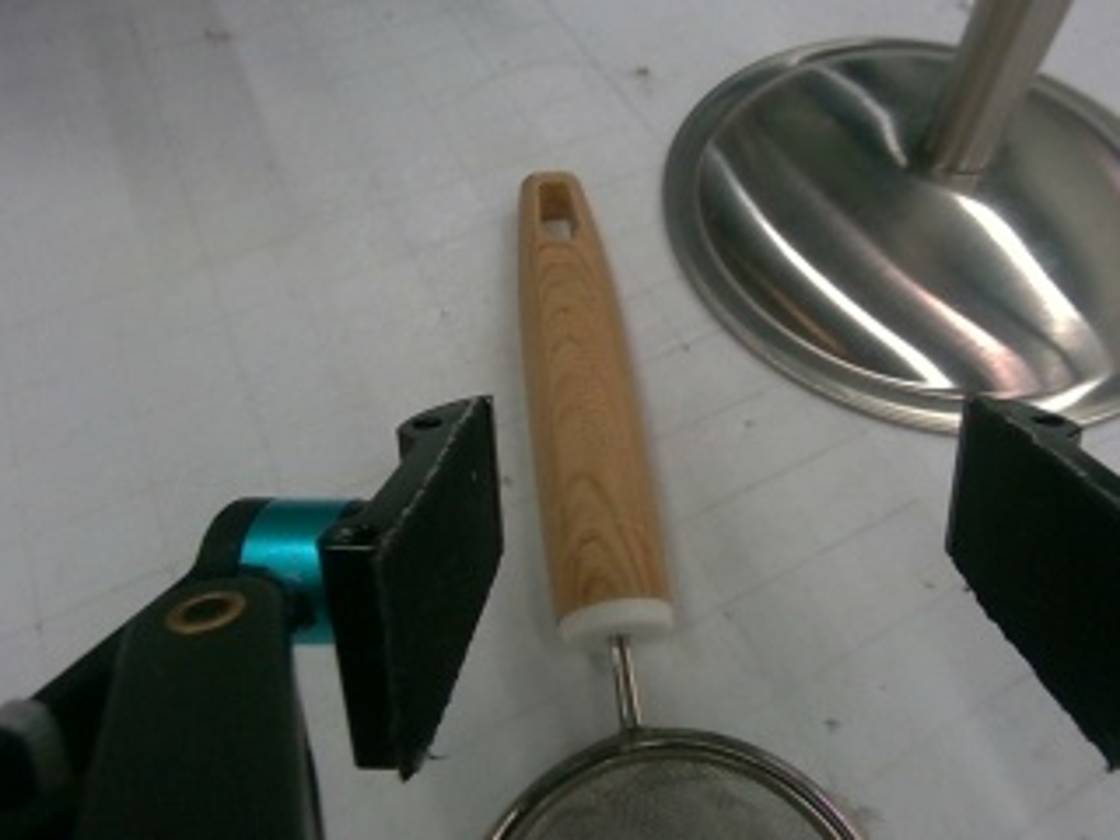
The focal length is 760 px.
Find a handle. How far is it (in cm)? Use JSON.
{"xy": [593, 477], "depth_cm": 14.3}
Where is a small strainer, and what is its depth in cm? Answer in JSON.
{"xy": [666, 782], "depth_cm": 12.8}
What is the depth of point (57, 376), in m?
0.17
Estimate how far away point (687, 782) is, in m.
0.13
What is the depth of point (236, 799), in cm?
4.5
